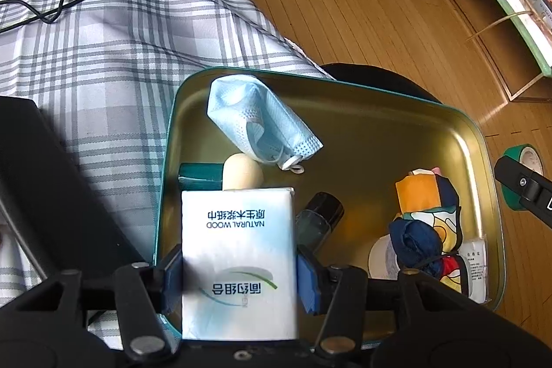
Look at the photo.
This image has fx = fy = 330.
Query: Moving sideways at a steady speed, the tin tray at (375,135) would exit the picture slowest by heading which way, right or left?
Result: left
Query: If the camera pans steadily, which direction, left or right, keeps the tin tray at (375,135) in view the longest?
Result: right
